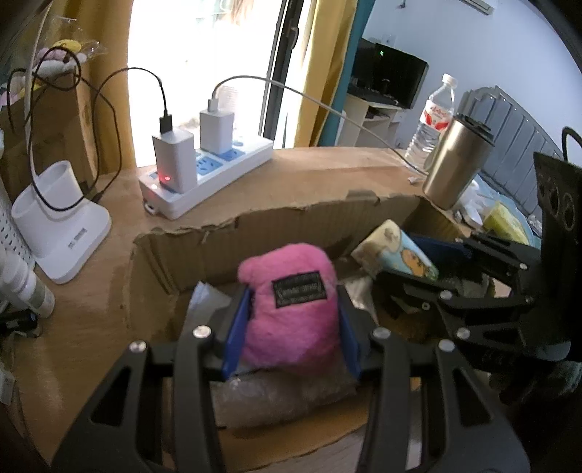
A string stretched from the spot at pixel [350, 96] to the spot at pixel [445, 283] would measure 1167 mm.
Between the spot at pixel [392, 290] and the spot at pixel [445, 283], the one that lies farther from the camera is the spot at pixel [392, 290].
As the crow flies, the spot at pixel [281, 151] to the spot at pixel [392, 290] is 288 mm.
The spot at pixel [281, 151] appears at a camera distance of 348 mm.
The additional distance from the camera to the spot at pixel [350, 96], beyond the spot at pixel [369, 165], is 600 mm.
A string stretched from the spot at pixel [136, 92] to the spot at pixel [369, 165] would measure 1327 mm.
The additional distance from the camera to the spot at pixel [136, 92], beyond the spot at pixel [415, 302], is 743 mm.
